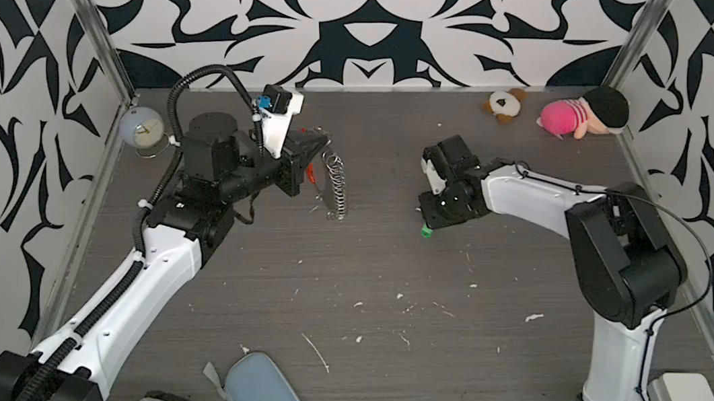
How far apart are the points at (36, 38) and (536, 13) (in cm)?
101.6
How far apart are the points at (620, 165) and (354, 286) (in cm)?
66.2
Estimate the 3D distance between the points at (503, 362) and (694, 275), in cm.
45.1
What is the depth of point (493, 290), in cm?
91.4
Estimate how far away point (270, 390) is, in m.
0.786
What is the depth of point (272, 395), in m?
0.780
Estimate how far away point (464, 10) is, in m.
1.129
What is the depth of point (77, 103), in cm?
108.4
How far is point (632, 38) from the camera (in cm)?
116.0
